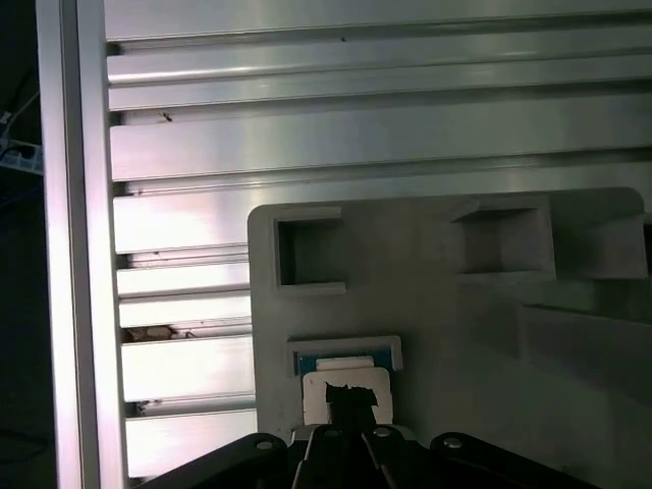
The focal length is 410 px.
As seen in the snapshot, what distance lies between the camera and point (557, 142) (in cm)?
22.6

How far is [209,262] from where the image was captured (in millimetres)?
220

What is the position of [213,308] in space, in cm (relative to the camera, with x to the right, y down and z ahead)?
(-6.0, 3.1, 21.8)

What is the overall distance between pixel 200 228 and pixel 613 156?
0.778 ft

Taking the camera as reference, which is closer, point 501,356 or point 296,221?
point 296,221

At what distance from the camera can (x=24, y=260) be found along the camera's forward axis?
1042 millimetres

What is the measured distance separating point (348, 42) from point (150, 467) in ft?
0.844

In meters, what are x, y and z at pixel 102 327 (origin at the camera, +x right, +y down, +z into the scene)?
(-0.120, 0.042, 0.216)

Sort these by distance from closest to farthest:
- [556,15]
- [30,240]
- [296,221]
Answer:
1. [296,221]
2. [556,15]
3. [30,240]

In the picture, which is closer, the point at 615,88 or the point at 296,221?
the point at 296,221

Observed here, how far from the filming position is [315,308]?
0.699 feet

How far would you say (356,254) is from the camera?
0.706 feet

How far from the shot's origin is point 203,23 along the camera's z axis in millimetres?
225

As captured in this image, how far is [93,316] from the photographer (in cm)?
21.6

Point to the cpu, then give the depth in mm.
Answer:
(317, 391), 196 mm

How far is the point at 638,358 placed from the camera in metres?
0.138

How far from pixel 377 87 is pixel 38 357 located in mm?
1178

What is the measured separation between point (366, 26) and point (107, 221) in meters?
0.181
